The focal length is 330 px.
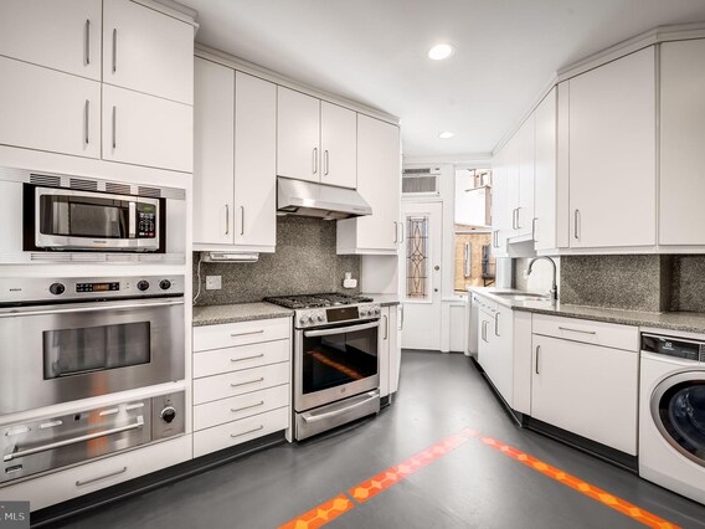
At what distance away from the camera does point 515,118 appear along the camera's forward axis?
137 inches

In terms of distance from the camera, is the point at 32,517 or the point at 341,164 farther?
the point at 341,164

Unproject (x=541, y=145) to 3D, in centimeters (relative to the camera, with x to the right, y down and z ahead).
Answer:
(166, -104, 299)

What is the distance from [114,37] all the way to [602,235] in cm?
330

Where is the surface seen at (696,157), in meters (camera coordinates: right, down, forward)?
(2.15, -0.67, 2.16)

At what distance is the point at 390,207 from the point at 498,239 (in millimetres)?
1681

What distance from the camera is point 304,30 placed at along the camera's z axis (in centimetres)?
213

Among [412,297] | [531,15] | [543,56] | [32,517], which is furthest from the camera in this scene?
[412,297]

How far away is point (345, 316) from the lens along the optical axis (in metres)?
2.58

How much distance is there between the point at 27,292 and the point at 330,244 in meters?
2.25

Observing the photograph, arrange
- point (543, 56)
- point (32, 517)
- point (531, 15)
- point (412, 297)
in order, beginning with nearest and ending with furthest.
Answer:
point (32, 517), point (531, 15), point (543, 56), point (412, 297)

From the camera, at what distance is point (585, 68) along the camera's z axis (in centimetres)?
253

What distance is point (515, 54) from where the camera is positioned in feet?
7.89

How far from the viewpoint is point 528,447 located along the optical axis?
93.7 inches

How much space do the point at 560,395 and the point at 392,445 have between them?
1246 mm

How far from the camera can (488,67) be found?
2.57 meters

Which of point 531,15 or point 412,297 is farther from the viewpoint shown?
point 412,297

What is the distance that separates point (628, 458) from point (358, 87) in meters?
3.27

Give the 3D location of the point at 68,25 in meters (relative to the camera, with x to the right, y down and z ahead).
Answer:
(-1.40, -1.18, 1.59)

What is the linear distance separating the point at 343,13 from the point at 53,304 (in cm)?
223

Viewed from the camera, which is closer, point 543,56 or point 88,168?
point 88,168

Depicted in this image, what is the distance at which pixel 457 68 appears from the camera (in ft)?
8.50

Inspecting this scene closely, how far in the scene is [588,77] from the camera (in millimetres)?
2522
